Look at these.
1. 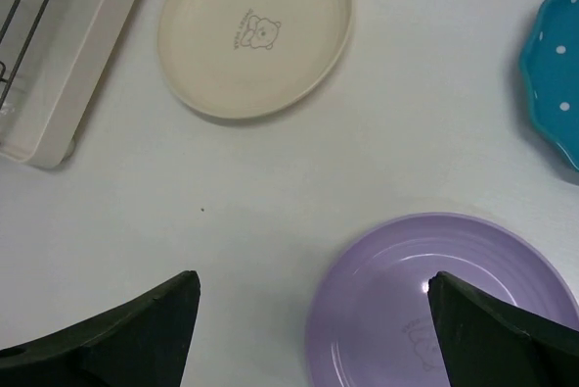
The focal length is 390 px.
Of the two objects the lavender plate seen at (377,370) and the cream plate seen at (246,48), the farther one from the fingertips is the cream plate.
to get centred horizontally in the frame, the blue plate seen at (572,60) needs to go left.
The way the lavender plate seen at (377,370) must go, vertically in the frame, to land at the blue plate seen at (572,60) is up.
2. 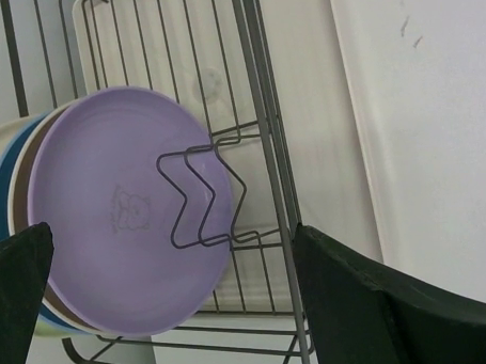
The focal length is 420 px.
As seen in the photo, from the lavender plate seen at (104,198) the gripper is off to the right.
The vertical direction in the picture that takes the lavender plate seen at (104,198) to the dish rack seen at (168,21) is up.
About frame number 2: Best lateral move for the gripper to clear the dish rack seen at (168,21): right.
